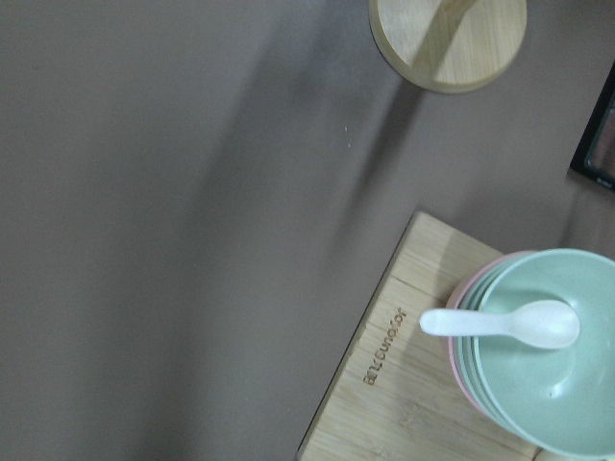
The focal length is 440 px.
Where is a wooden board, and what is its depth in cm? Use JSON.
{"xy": [447, 45], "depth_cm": 39.2}
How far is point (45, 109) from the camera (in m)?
0.360
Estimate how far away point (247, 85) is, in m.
0.381
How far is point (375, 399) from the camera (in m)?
0.381
